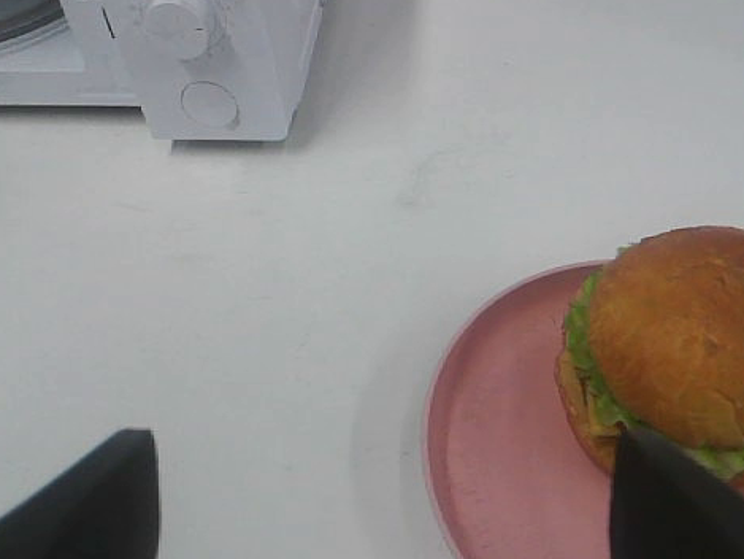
how far sideways is the pink plate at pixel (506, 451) from the tool tip
[1] right by 6 centimeters
[2] left by 6 centimeters
1
Is 14 centimeters more than the distance from the fingertips to the burger?
[1] Yes
[2] No
2
How much further along its pointing direction must the tool tip go to reach the level of the pink plate?
[1] 59 centimeters
[2] 36 centimeters
[3] 22 centimeters
3
